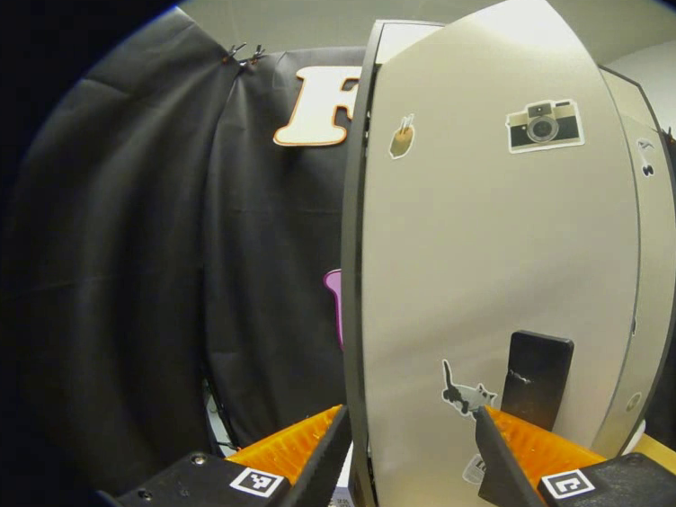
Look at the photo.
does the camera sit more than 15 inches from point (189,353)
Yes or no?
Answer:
yes
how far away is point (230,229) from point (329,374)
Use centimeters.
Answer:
I get 48.6 centimeters.
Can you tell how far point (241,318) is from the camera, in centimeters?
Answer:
Point (241,318) sits about 68.4 centimeters away.
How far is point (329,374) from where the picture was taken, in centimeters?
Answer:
Close to 69.6 centimeters.
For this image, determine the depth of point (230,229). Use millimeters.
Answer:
686 millimeters, roughly.
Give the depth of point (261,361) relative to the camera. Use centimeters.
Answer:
69.6 centimeters from the camera.
